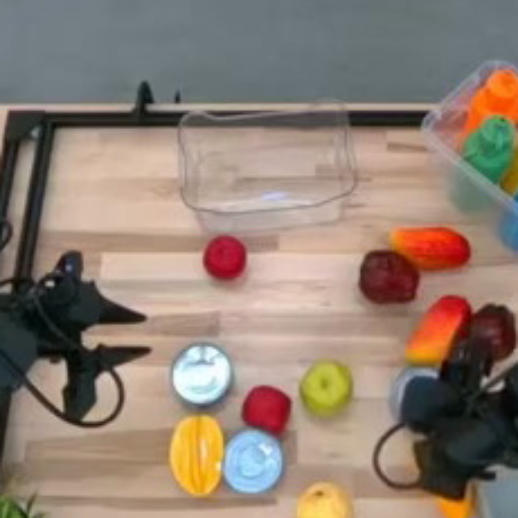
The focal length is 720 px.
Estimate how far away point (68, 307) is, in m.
0.703
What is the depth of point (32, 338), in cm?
71.9
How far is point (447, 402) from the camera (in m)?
0.790
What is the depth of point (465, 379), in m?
0.846
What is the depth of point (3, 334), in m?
0.643
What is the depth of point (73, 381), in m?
0.722
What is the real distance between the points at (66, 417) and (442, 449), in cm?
37.7
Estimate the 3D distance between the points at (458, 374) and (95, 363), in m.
0.414
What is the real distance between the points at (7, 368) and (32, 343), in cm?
7.5
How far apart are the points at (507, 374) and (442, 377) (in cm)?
17.7
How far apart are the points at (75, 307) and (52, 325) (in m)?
0.033
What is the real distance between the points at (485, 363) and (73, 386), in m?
0.466
